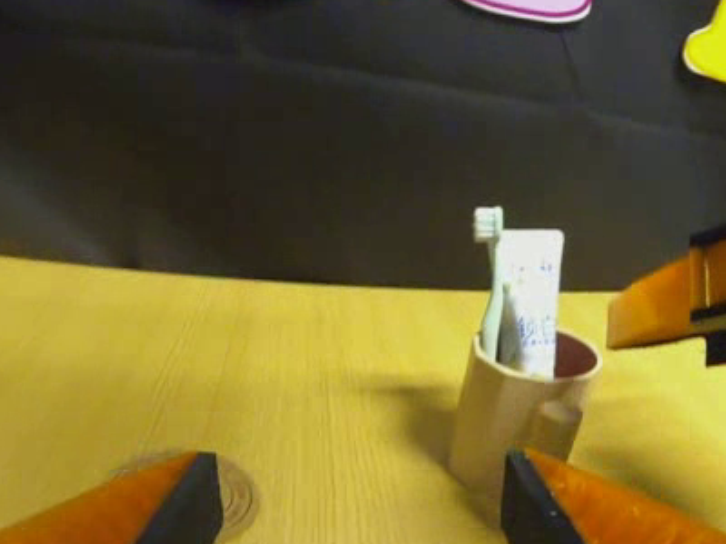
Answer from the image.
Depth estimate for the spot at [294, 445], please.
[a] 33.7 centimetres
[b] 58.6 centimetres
a
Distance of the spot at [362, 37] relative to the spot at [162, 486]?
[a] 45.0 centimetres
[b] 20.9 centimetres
a
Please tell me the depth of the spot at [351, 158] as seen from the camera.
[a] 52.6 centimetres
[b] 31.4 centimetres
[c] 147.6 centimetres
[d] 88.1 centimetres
a
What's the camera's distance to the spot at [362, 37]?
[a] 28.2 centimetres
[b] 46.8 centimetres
b
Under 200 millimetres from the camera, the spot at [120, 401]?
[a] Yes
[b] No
b
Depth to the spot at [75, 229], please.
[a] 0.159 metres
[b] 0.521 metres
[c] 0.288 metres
b
